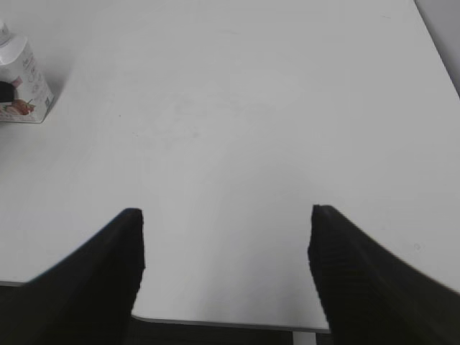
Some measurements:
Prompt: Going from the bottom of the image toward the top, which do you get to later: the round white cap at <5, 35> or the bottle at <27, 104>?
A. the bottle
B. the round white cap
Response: B

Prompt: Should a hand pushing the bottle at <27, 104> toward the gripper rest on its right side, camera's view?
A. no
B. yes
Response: A

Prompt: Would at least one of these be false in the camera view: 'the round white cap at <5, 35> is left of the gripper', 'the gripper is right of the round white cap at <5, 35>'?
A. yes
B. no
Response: B

